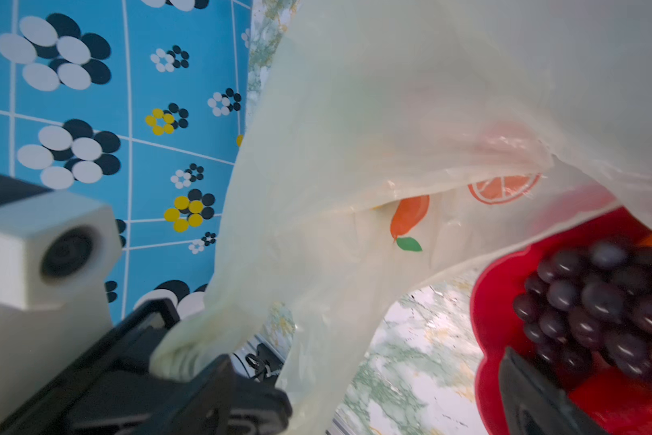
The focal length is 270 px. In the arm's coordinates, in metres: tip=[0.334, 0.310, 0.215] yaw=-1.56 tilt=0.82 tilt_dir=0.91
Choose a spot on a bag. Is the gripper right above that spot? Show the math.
Bag: pixel (183, 356)
Where the gripper would land: (488, 282)
Offset right in the picture ≈ -0.084 m
Offset up in the picture ≈ -0.010 m
Picture right, in the arm's axes = (cos(yaw), sin(yaw)) = (cos(-1.56), sin(-1.56)) = (0.011, -1.000)
Picture up, in the arm's axes = (-sin(yaw), cos(yaw)) = (1.000, 0.011)
Move = offset right * picture right + offset up * picture up = -0.084 * (0.011, -1.000) + (-0.010) * (1.000, 0.011) = (-0.011, 0.084) m
New position = tip + move = (0.334, 0.310) + (-0.011, 0.084) = (0.323, 0.394) m
Distance to move = sqrt((-0.011)^2 + 0.084^2) = 0.085 m
Lined up (within 0.02 m)? 0.085 >= 0.02, so no
